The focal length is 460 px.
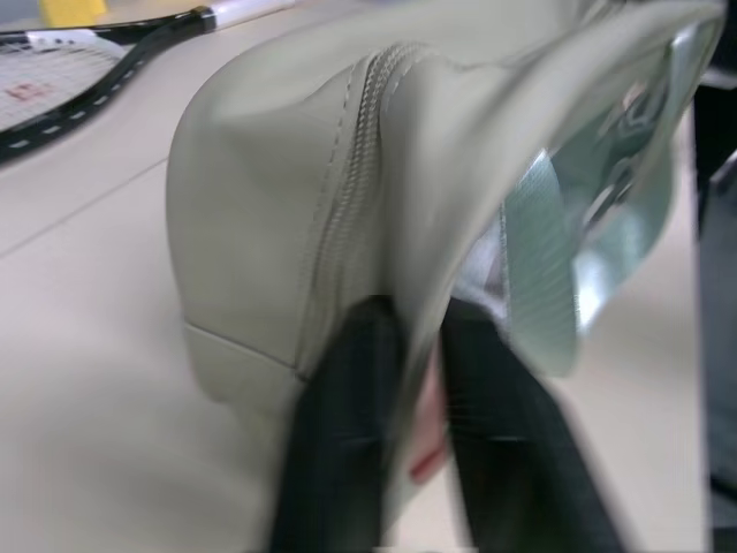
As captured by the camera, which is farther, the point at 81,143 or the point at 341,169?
the point at 81,143

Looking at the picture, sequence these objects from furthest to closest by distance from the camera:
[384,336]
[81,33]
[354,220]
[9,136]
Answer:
[81,33]
[9,136]
[354,220]
[384,336]

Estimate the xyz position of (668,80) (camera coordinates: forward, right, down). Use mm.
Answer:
(156, 104, -70)

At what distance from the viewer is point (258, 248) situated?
0.107 m

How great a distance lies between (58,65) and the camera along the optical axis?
451 millimetres

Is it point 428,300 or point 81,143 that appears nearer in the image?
point 428,300

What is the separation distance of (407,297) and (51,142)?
0.388 m

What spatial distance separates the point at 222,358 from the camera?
4.92 inches

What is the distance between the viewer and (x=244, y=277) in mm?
110

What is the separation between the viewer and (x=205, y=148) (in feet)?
0.332

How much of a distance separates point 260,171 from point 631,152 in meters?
0.150

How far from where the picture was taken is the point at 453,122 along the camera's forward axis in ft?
0.279

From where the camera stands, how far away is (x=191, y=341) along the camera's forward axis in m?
0.126

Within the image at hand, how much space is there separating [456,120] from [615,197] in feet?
0.439

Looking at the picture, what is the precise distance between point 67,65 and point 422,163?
524 mm

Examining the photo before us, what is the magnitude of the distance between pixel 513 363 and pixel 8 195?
14.38 inches

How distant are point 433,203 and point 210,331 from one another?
72mm

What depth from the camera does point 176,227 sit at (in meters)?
0.111

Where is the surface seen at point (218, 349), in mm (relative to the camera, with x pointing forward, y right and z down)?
(123, -41, 19)

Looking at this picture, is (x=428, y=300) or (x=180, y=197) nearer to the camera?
(x=428, y=300)

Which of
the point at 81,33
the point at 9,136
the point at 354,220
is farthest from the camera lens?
the point at 81,33

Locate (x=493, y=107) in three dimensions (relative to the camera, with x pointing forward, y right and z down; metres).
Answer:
(0.086, 0.024, -0.033)

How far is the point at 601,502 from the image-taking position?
0.184 feet
